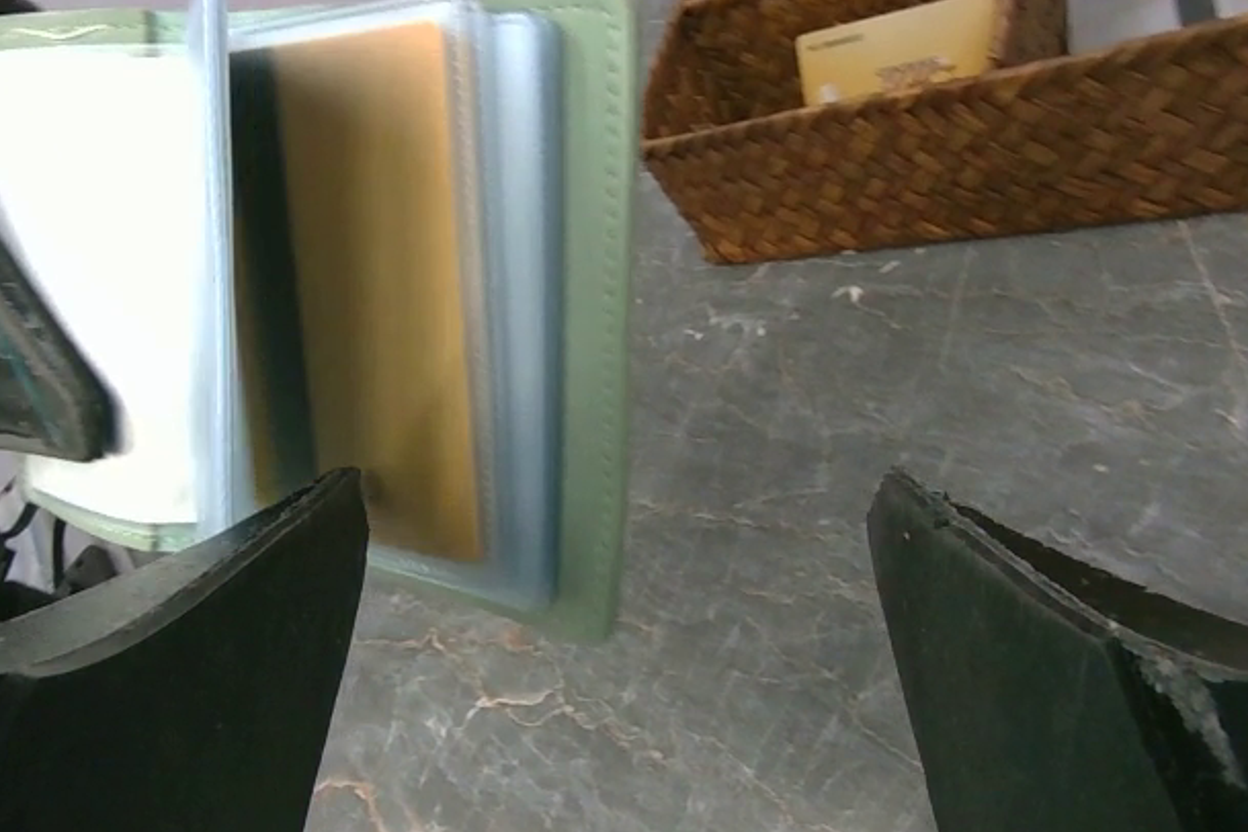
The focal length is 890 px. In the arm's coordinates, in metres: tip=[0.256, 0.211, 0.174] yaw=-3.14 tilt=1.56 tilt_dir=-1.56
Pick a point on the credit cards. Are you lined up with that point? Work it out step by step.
Credit cards: pixel (378, 279)
Spot straight below the gripper: (617, 483)
Gap right in the picture ≈ -0.018 m
Gap up in the picture ≈ 0.020 m
Picture right, in the arm's axes = (cos(yaw), sin(yaw)) = (cos(-3.14), sin(-3.14)) = (-1.000, -0.002)
Picture up, in the arm's axes = (-sin(yaw), cos(yaw)) = (0.002, -1.000)
Move = gap right · picture right + gap up · picture up = -0.018 · (-1.000, -0.002) + 0.020 · (0.002, -1.000) = (0.018, -0.020) m
Goal = tip + move = (0.256, 0.211) + (0.018, -0.020) = (0.274, 0.191) m
Length of the move = √(0.018² + (-0.020)²) = 0.027 m
Lined up (within 0.02 m)? 0.027 ≥ 0.02, so no
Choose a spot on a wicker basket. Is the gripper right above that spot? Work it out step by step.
Wicker basket: pixel (1074, 126)
Spot straight below the gripper: (617, 483)
Gap right in the picture ≈ 0.103 m
Gap up in the picture ≈ 0.162 m
Picture right, in the arm's axes = (cos(yaw), sin(yaw)) = (cos(-3.14), sin(-3.14)) = (-1.000, -0.002)
Picture up, in the arm's axes = (-sin(yaw), cos(yaw)) = (0.002, -1.000)
Move = gap right · picture right + gap up · picture up = 0.103 · (-1.000, -0.002) + 0.162 · (0.002, -1.000) = (-0.103, -0.162) m
Goal = tip + move = (0.256, 0.211) + (-0.103, -0.162) = (0.153, 0.049) m
Length of the move = √((-0.103)² + (-0.162)²) = 0.192 m
Lined up (within 0.02 m)? 0.192 ≥ 0.02, so no
